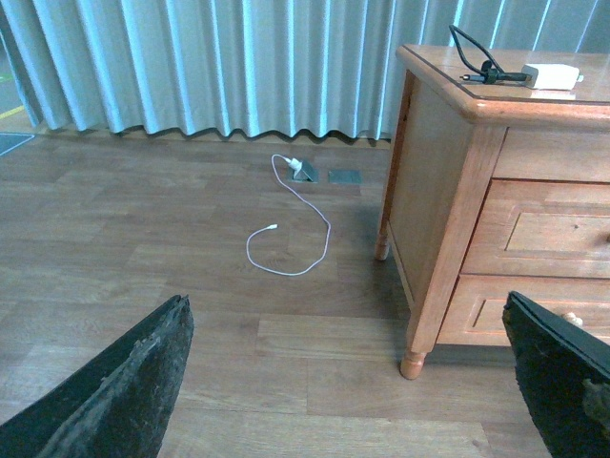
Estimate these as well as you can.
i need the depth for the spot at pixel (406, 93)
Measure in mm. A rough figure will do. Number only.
731

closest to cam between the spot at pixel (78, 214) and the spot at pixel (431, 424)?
spot at pixel (431, 424)

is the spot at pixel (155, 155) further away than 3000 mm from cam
no

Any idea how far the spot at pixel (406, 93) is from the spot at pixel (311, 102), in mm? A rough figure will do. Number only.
967

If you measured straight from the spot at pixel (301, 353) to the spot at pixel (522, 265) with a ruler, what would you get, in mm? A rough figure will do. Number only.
431

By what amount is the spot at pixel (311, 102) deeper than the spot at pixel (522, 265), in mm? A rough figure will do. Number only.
1112

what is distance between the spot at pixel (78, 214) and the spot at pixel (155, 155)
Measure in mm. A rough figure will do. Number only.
466

